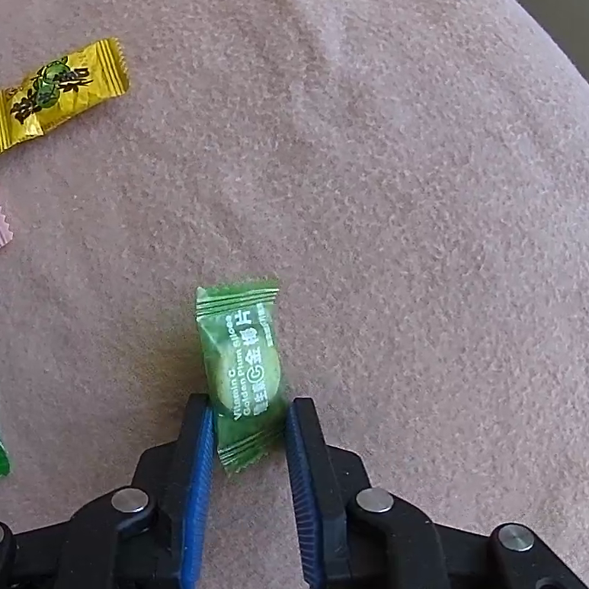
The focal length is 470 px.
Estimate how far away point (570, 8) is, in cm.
14.1
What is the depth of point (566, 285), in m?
0.127
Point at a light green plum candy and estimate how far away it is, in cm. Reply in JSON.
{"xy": [245, 379], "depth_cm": 11.2}
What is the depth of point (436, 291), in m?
0.128
